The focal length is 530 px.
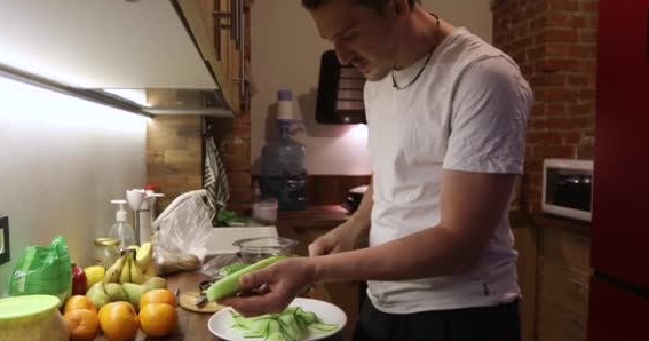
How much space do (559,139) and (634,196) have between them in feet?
3.74

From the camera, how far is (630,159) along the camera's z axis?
170 cm

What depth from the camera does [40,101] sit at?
1.11 m

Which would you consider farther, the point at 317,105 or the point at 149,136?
the point at 317,105

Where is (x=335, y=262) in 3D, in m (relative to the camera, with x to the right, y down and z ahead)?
(0.02, 0.15, 0.86)

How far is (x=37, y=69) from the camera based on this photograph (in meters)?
1.03

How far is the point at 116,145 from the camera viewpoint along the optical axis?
5.65 ft

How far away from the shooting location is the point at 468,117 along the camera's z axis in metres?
0.87

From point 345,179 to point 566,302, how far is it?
4.29ft

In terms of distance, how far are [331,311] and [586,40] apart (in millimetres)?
2373

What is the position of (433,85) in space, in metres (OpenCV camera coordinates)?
(0.20, -0.15, 0.96)

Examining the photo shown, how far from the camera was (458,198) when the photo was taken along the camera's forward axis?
33.6 inches

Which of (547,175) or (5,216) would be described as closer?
(5,216)

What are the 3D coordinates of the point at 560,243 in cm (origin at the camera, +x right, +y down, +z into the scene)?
(113, 35, 255)

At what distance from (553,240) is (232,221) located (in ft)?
5.10

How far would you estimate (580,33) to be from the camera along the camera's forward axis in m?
2.73

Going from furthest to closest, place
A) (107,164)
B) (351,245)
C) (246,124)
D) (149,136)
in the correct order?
(246,124), (149,136), (107,164), (351,245)

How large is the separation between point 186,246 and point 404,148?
78cm

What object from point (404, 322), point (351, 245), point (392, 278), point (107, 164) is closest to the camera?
point (392, 278)

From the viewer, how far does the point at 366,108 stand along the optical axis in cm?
123

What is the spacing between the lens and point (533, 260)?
2.71m

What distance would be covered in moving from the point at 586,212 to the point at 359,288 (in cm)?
106

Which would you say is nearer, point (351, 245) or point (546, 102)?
point (351, 245)
